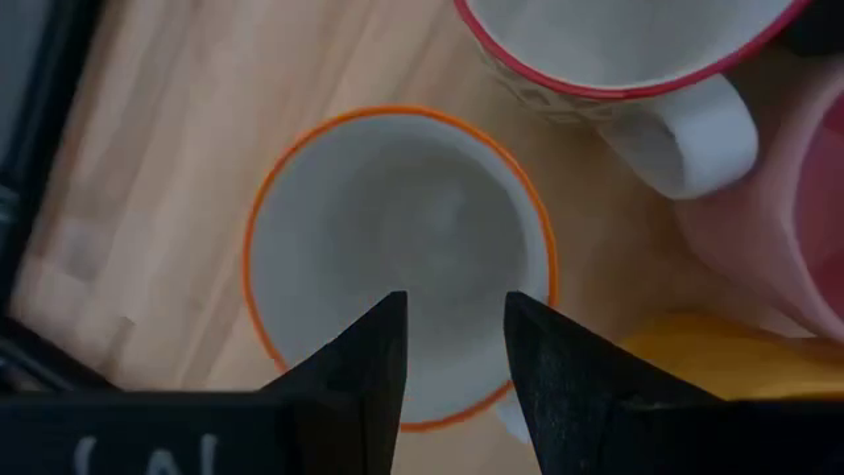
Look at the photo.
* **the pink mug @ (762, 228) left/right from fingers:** Right: 8 cm.
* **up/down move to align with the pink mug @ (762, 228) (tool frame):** Up: 2 cm.
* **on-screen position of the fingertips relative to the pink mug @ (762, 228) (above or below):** Below.
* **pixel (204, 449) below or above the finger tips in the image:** Below.
